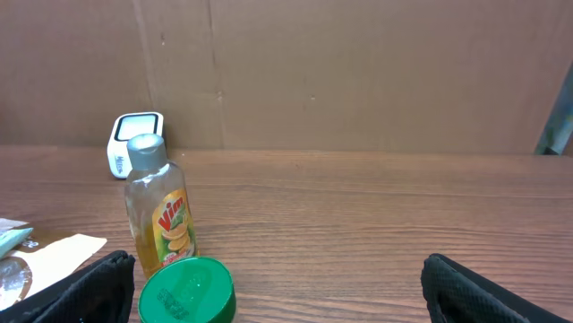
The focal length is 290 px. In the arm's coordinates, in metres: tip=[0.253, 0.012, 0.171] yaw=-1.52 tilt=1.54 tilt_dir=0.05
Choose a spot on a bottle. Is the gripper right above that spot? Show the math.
Bottle: at (156, 192)
Spot straight below the gripper: below the picture
Gap right in the picture ≈ -0.116 m
Gap up in the picture ≈ 0.151 m
Picture right, in the arm's axes = (cos(yaw), sin(yaw)) = (cos(-1.52), sin(-1.52)) = (0.051, -0.999)
Picture up, in the arm's axes = (-sin(yaw), cos(yaw)) = (0.999, 0.051)
Move = gap right × picture right + gap up × picture up = -0.116 × (0.051, -0.999) + 0.151 × (0.999, 0.051) = (0.145, 0.124) m
Target = tip + move = (0.253, 0.012) + (0.145, 0.124) = (0.398, 0.136) m
Distance to move = √(0.145² + 0.124²) = 0.191 m
Lined up (within 0.02 m)? 0.191 ≥ 0.02, so no
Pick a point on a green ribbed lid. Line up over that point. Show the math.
Green ribbed lid: at (188, 292)
Spot straight below the gripper: below the picture
Gap right in the picture ≈ -0.069 m
Gap up in the picture ≈ 0.073 m
Picture right, in the arm's axes = (cos(yaw), sin(yaw)) = (cos(-1.52), sin(-1.52)) = (0.051, -0.999)
Picture up, in the arm's axes = (-sin(yaw), cos(yaw)) = (0.999, 0.051)
Move = gap right × picture right + gap up × picture up = -0.069 × (0.051, -0.999) + 0.073 × (0.999, 0.051) = (0.069, 0.073) m
Target = tip + move = (0.253, 0.012) + (0.069, 0.073) = (0.322, 0.085) m
Distance to move = √(0.069² + 0.073²) = 0.100 m
Lined up before the move (within 0.02 m)? 0.100 ≥ 0.02, so no
